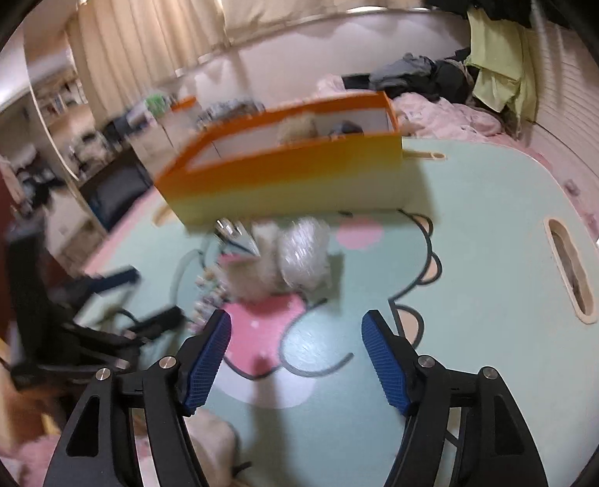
How far into the scene is the point at (x=195, y=193), counting from the camera in centimeters?
21.1 cm
distance the point at (x=339, y=293) and the point at (x=325, y=186)
[centimeters]
8.2 cm
what is distance of the point at (x=325, y=186) to the camera
[centimeters]
17.8 cm
Is it the point at (x=125, y=164) or the point at (x=170, y=84) that's closer to the camera?
the point at (x=170, y=84)
Determine whether the point at (x=212, y=210) is positioned farther from the camera than the point at (x=339, y=293). Yes or no?
yes
Give an estimate of the distance between the point at (x=212, y=210) and the point at (x=255, y=380). [centimeters]
16.8 cm
Estimate the camera's range to the point at (x=255, y=380). [centimeters]
11.6 cm
